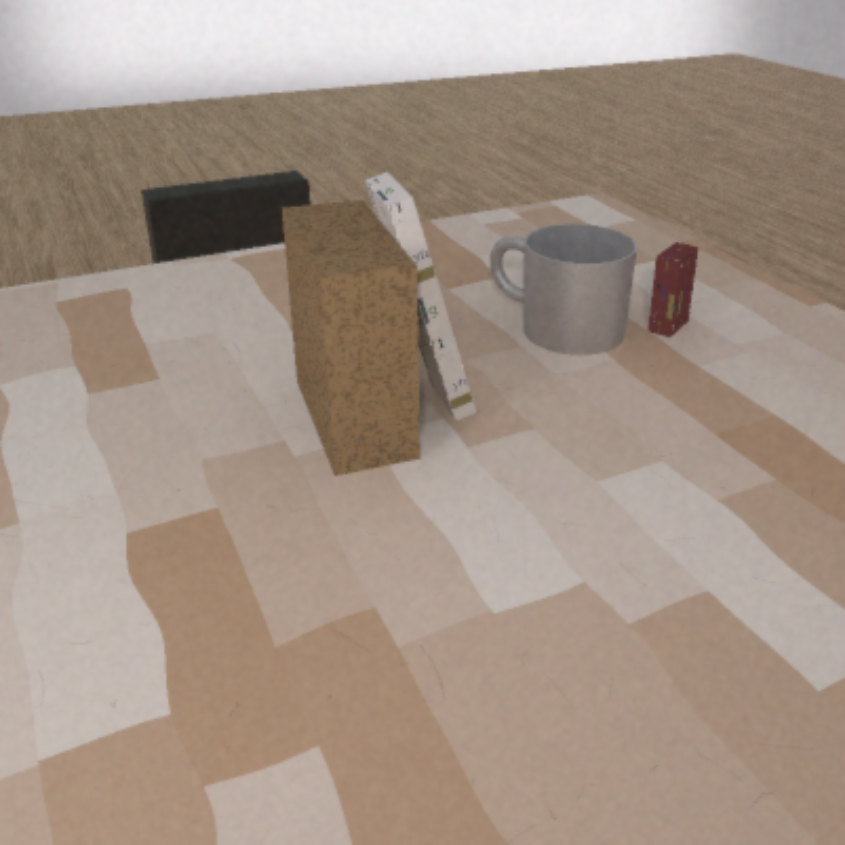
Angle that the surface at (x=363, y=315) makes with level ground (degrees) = 90
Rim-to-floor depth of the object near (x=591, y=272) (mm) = 67
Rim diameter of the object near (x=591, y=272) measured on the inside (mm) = 76
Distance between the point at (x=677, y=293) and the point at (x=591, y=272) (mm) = 80
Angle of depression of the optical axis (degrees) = 32
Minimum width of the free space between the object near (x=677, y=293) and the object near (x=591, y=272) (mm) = 16
